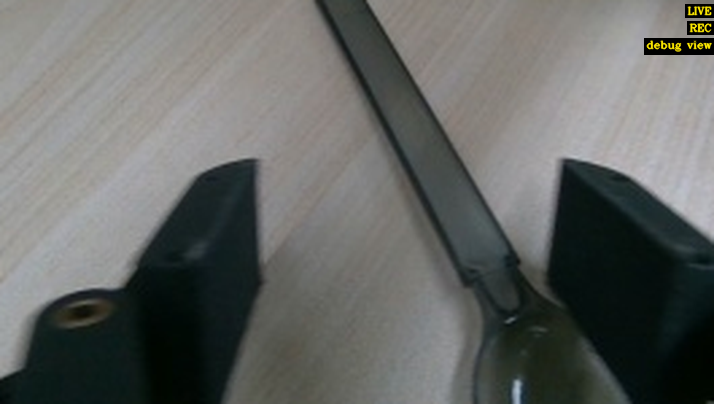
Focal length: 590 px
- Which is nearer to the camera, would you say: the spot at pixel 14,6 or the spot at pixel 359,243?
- It's the spot at pixel 359,243.
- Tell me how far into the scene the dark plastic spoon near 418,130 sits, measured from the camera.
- I'd estimate 11.9 centimeters.
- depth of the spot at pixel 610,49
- It's about 13.5 centimeters away.
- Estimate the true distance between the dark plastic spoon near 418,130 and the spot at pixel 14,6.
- That's roughly 10.6 centimeters.
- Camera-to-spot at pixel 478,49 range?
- It's 13.5 centimeters away.
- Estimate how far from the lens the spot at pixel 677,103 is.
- Close to 12.8 centimeters.
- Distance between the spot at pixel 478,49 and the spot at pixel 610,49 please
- Roughly 3.1 centimeters in a straight line.
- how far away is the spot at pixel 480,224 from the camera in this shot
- It's about 10.9 centimeters away.
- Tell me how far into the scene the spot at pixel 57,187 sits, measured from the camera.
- 11.8 centimeters from the camera.
